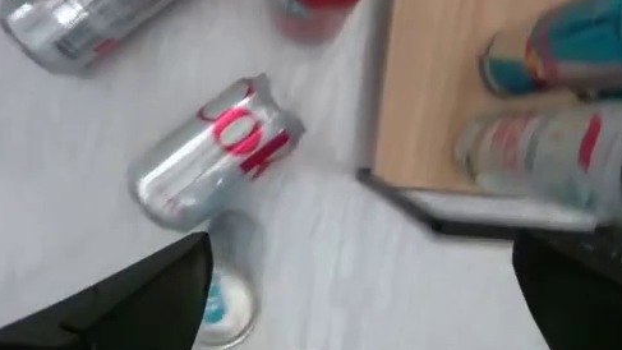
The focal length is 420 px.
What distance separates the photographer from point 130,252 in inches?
13.35

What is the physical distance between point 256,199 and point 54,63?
0.559ft

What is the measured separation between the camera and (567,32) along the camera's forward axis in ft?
0.72

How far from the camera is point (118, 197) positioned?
13.16 inches

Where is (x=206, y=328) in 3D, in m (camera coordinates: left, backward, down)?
(0.054, -0.213, 0.080)

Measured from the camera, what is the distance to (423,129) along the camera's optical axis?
0.30 m

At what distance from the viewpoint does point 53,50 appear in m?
0.27

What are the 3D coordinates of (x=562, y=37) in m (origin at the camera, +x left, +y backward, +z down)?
(-0.137, -0.222, -0.075)

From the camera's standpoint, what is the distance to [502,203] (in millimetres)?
365

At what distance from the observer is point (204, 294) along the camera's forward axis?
0.10m

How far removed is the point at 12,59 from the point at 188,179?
17.8 centimetres

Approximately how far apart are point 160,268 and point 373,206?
287 millimetres

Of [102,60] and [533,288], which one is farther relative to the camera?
[102,60]

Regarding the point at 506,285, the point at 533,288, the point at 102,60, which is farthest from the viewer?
the point at 506,285

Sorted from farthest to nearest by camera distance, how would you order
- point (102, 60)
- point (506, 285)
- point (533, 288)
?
point (506, 285)
point (102, 60)
point (533, 288)

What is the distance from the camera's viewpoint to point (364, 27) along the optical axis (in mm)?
340

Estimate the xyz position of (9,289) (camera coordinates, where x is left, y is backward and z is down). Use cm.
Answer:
(24.3, -33.3, 9.2)

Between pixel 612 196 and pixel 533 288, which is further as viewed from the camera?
pixel 612 196

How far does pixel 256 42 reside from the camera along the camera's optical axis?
33.3 centimetres

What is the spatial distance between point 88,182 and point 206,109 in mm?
127

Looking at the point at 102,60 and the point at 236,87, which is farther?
the point at 102,60

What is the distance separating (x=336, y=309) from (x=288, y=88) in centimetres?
19.4
